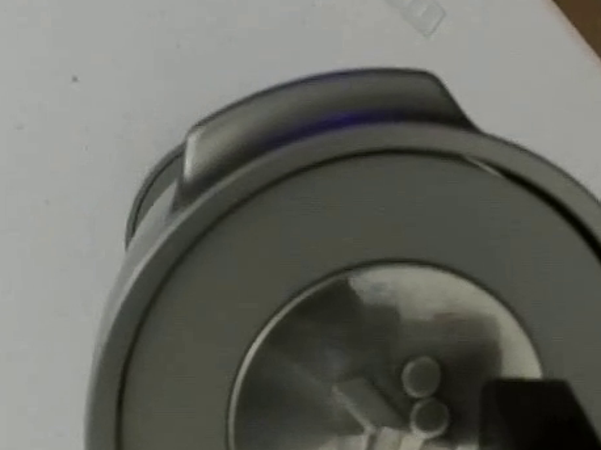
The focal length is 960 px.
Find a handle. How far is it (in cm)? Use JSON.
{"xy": [249, 126], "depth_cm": 17.8}
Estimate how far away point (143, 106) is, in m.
0.459
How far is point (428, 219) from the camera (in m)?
0.177
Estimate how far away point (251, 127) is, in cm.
17.8
